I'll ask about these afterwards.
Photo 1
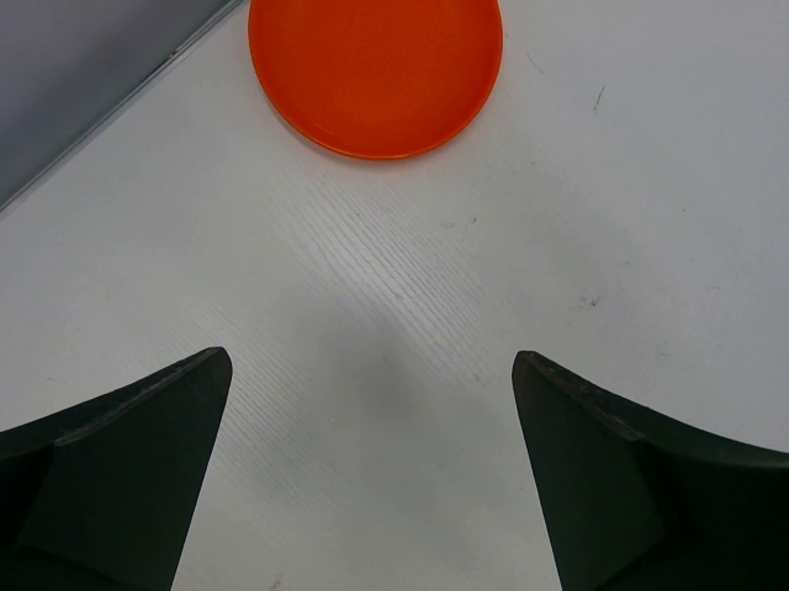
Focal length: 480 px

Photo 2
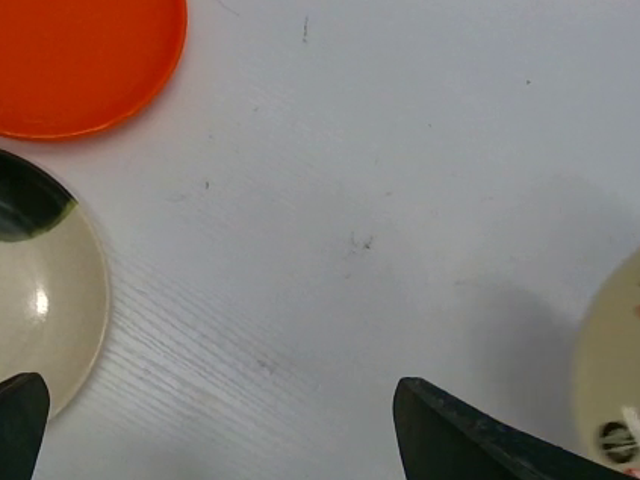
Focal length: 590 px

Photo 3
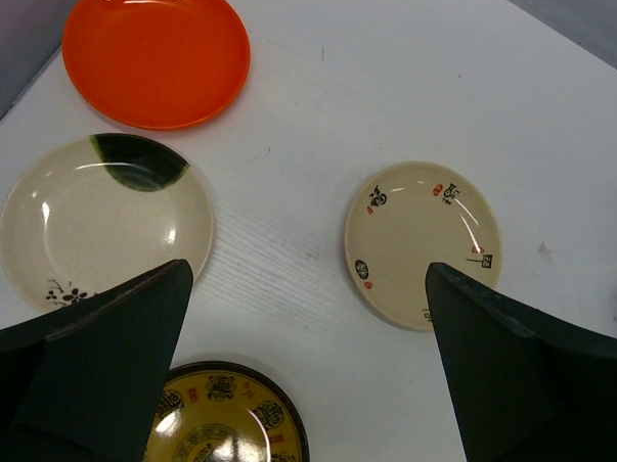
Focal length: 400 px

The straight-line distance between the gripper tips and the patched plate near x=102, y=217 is 24cm.
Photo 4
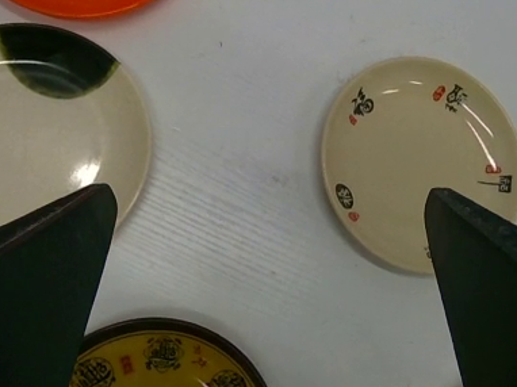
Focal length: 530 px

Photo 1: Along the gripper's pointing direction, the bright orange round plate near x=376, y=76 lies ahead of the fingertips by 21cm.
